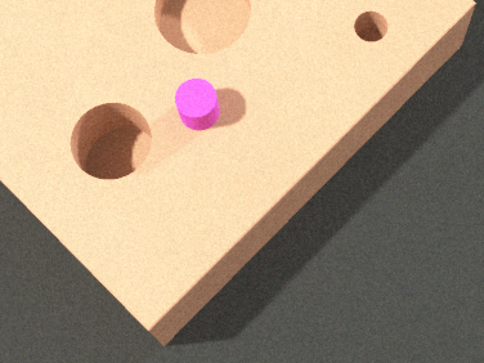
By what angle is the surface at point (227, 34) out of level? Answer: 0°.
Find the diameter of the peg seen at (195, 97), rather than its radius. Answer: 0.5 inches.
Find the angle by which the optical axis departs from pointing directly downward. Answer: 17°.
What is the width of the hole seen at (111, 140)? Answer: 1.0 inches.
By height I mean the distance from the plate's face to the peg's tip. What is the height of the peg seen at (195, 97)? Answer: 0.5 inches.
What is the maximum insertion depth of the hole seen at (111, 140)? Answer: 1.0 inches.
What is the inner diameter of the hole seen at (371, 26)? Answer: 0.5 inches.
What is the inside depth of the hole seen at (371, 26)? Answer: 0.6 inches.
